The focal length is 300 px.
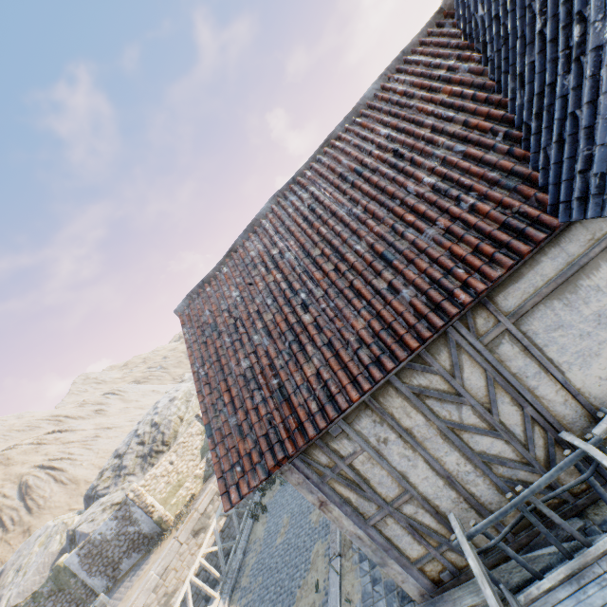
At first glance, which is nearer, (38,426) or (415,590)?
(415,590)

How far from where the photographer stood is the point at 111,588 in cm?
1741

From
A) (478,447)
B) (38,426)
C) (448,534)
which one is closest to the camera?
(478,447)

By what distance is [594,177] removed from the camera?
2.60 meters

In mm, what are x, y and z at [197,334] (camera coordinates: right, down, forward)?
(-2138, 623, 6137)

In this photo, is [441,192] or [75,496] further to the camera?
[75,496]

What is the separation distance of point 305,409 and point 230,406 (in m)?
1.45

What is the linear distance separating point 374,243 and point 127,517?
71.2ft

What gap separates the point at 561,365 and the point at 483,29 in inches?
183

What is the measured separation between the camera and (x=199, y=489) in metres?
18.8

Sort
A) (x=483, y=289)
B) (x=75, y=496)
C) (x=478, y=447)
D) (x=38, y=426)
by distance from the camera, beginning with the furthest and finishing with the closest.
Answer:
(x=38, y=426) → (x=75, y=496) → (x=478, y=447) → (x=483, y=289)

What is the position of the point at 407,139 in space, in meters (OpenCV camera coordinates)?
(1.61, -2.54, 4.71)

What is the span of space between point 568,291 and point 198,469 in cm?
2174

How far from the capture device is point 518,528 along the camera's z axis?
12.8ft

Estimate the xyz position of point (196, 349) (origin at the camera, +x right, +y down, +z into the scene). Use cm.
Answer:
(-210, 91, 598)

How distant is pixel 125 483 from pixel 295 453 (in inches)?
1054

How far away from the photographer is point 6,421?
7162cm

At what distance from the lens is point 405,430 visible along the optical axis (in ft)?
12.6

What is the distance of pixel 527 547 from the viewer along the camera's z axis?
12.6ft

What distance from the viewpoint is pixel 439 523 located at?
402cm

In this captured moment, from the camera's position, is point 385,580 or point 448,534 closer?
point 448,534

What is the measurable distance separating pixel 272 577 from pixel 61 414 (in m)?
87.9

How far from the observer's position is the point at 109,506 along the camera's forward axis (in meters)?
21.3
